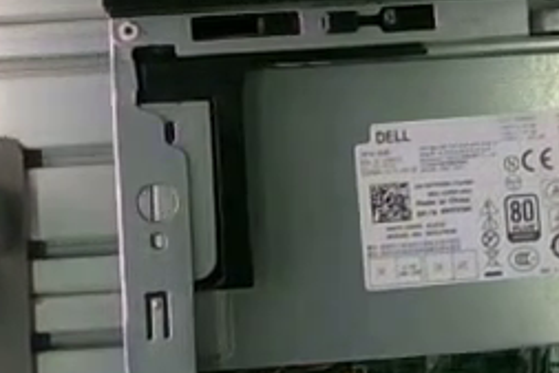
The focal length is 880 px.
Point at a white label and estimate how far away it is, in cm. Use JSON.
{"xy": [511, 197], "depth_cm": 22.4}
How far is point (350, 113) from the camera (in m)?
0.223
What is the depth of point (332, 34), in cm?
21.5
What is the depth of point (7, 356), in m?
0.370
